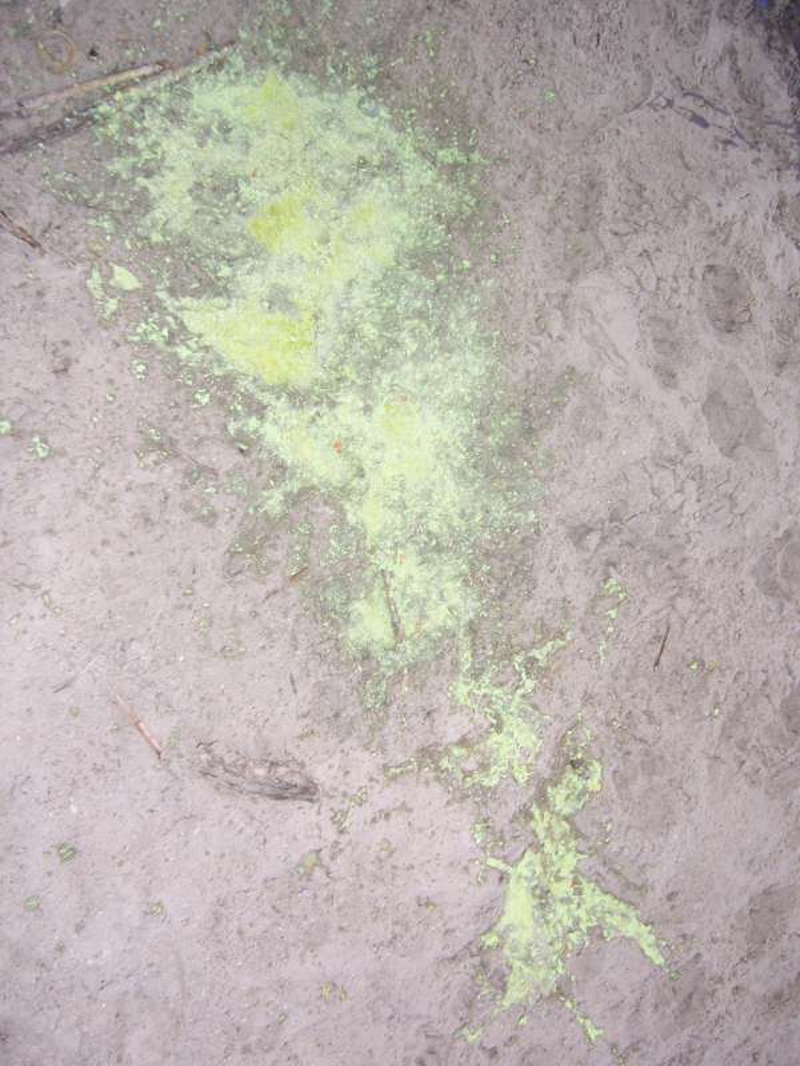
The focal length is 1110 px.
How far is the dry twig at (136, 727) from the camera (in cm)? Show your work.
Endpoints: (115, 695), (163, 757)
True size ~ 8.4 cm
Size in pixels = sqrt((163 - 115)**2 + (757 - 695)**2) = 78 px
Depth = focal length * true size / size in pixels = 1110 * 8.4 / 78 = 119.5 cm
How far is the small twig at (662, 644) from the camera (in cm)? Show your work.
Endpoints: (670, 623), (654, 670)
True size ~ 5.5 cm
Size in pixels = sqrt((670 - 654)**2 + (670 - 623)**2) = 50 px
Depth = focal length * true size / size in pixels = 1110 * 5.5 / 50 = 122.1 cm
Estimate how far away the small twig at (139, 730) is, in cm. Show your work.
Endpoints: (114, 695), (163, 757)
True size ~ 8.4 cm
Size in pixels = sqrt((163 - 114)**2 + (757 - 695)**2) = 79 px
Depth = focal length * true size / size in pixels = 1110 * 8.4 / 79 = 118.0 cm
